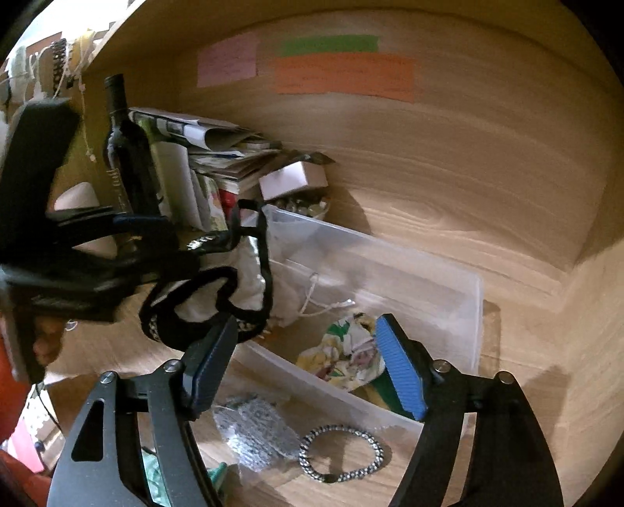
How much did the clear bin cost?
I can't tell its price from the photo.
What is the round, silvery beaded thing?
A bracelet
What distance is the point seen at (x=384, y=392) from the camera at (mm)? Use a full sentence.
Along the camera's viewing axis, the point seen at (x=384, y=392) is 157 millimeters out.
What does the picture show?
A gripper reaches toward a clear plastic bin on a wooden surface, with a beaded bracelet, a dark bottle, papers and another black gripper device nearby.
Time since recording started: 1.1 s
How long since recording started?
1.1 s
